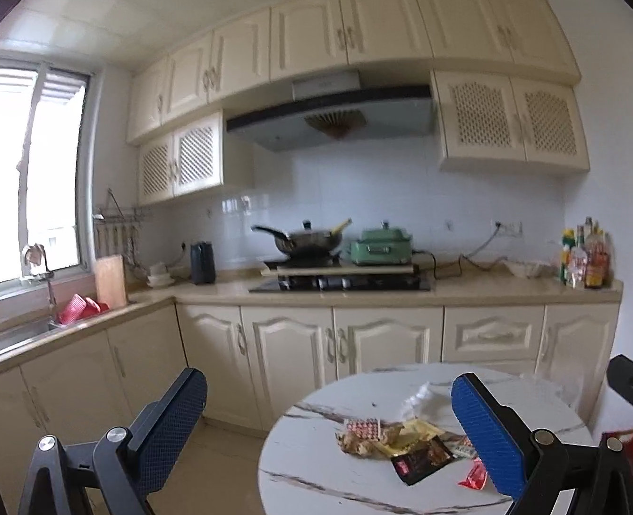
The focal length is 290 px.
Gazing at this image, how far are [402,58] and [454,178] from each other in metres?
0.696

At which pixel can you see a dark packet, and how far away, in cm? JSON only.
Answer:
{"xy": [422, 463], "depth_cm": 25.6}

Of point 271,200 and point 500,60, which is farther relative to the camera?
point 271,200

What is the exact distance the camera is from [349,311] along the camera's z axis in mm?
1121

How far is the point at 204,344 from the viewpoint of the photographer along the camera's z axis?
135.5 centimetres

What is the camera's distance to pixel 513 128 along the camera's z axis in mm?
1071

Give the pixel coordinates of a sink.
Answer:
(20, 336)

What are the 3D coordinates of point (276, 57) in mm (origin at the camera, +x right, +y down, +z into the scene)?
(-213, -1037, 1293)

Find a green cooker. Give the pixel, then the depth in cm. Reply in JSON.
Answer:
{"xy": [379, 246], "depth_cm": 117.5}

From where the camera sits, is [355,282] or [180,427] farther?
[355,282]

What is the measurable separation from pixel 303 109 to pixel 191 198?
1056 millimetres

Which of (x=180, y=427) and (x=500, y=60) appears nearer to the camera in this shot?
(x=180, y=427)

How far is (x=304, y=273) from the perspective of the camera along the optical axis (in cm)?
123.2

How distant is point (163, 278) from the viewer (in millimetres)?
1610

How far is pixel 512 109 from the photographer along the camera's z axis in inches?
41.82

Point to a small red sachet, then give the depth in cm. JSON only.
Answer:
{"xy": [474, 475], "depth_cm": 21.8}

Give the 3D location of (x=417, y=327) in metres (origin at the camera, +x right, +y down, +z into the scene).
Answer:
(0.374, 0.253, 1.045)

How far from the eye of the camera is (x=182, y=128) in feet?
5.372

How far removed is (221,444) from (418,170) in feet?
5.679

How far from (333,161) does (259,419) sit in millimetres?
1438

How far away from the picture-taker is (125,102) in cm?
158.7
